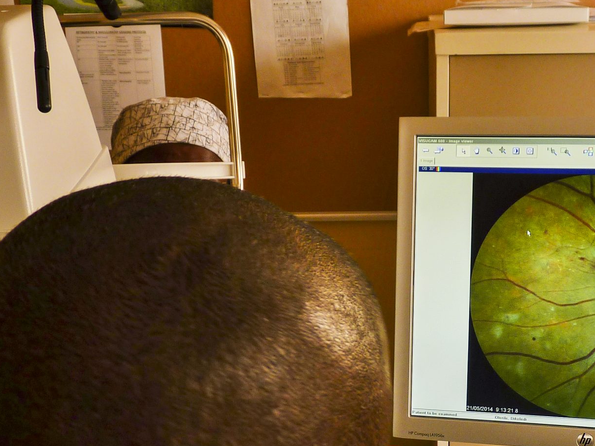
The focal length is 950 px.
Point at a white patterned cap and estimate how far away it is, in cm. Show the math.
Location: (170, 127)
Opposite edges: (113, 129), (226, 123)
Span in the image = √((226 − 113)² + (129 − 123)²) = 113 px
Actual span ≈ 20.0 cm
Distance from the camera = focal length × actual span / span in the image = 950 × 20.0 / 113 = 168.1 cm
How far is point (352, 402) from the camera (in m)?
0.578
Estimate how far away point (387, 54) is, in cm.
202.4
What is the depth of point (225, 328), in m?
0.534
